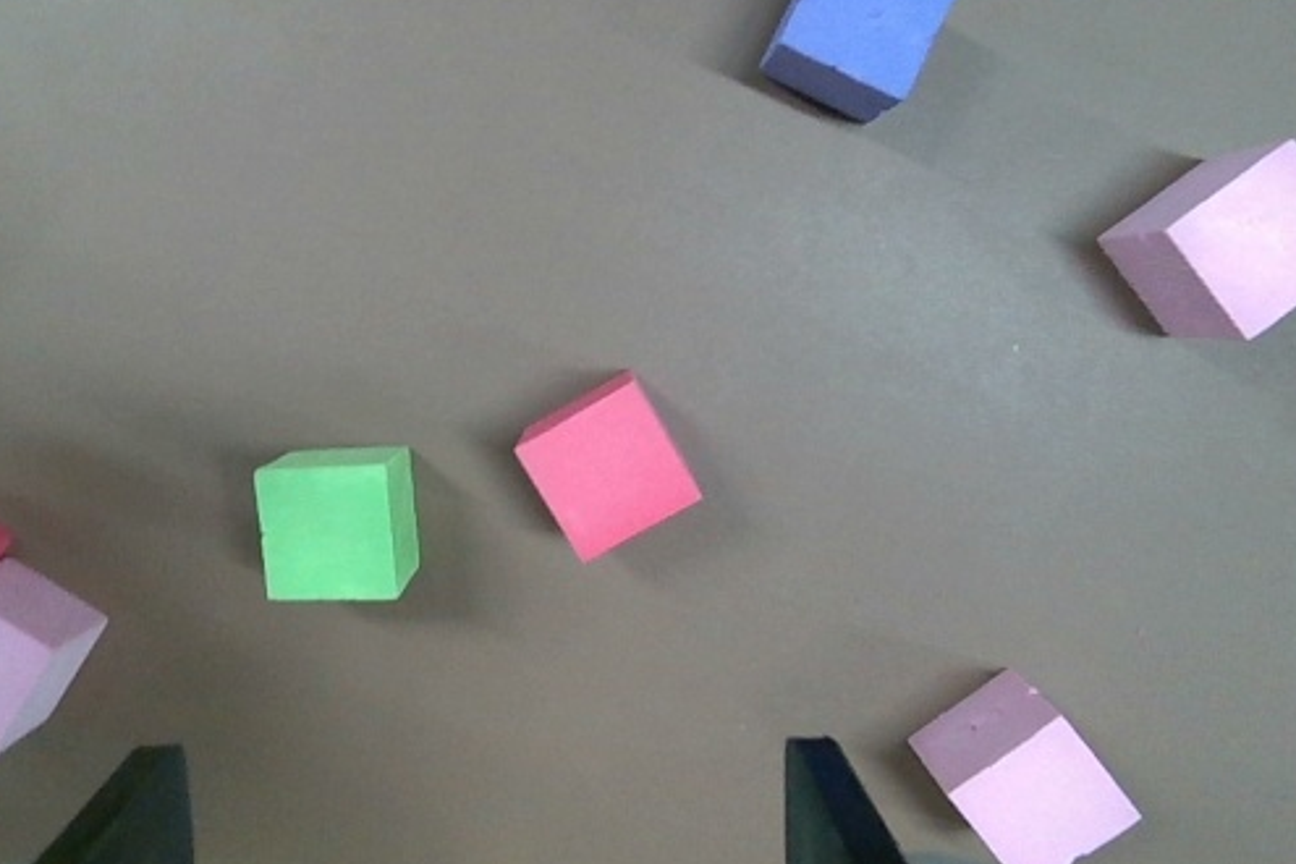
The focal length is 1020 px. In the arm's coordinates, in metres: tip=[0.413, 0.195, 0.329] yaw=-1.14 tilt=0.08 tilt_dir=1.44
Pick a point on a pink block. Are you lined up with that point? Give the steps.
Pink block: at (606, 464)
Going straight down, the gripper lands at: (568, 475)
Error right in the image: about 0.016 m
Error up in the image: about 0.005 m
Image right, in the arm's axes = (cos(yaw), sin(yaw)) = (cos(-1.14), sin(-1.14)) = (0.418, -0.909)
Image up, in the arm's axes = (-sin(yaw), cos(yaw)) = (0.909, 0.418)
Move = error right * image right + error up * image up = 0.016 * (0.418, -0.909) + 0.005 * (0.909, 0.418) = (0.011, -0.012) m
New position = tip + move = (0.413, 0.195) + (0.011, -0.012) = (0.424, 0.183) m
Length of the move = sqrt(0.011^2 + (-0.012)^2) = 0.016 m
Lined up (within 0.02 m)? 0.016 < 0.02, so yes
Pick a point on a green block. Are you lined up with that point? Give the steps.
Green block: at (336, 509)
Going straight down, the gripper lands at: (568, 475)
Error right in the image: about -0.101 m
Error up in the image: about -0.014 m
Image right, in the arm's axes = (cos(yaw), sin(yaw)) = (cos(-1.14), sin(-1.14)) = (0.418, -0.909)
Image up, in the arm's axes = (-sin(yaw), cos(yaw)) = (0.909, 0.418)
Move = error right * image right + error up * image up = -0.101 * (0.418, -0.909) + (-0.014) * (0.909, 0.418) = (-0.055, 0.086) m
New position = tip + move = (0.413, 0.195) + (-0.055, 0.086) = (0.358, 0.281) m
Length of the move = sqrt((-0.055)^2 + 0.086^2) = 0.102 m
Lined up (within 0.02 m)? 0.102 >= 0.02, so no
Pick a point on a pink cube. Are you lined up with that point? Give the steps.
Pink cube: at (1250, 234)
Going straight down, the gripper lands at: (568, 475)
Error right in the image: about 0.285 m
Error up in the image: about 0.099 m
Image right, in the arm's axes = (cos(yaw), sin(yaw)) = (cos(-1.14), sin(-1.14)) = (0.418, -0.909)
Image up, in the arm's axes = (-sin(yaw), cos(yaw)) = (0.909, 0.418)
Move = error right * image right + error up * image up = 0.285 * (0.418, -0.909) + 0.099 * (0.909, 0.418) = (0.209, -0.218) m
New position = tip + move = (0.413, 0.195) + (0.209, -0.218) = (0.622, -0.023) m
Length of the move = sqrt(0.209^2 + (-0.218)^2) = 0.302 m
Lined up (within 0.02 m)? 0.302 >= 0.02, so no
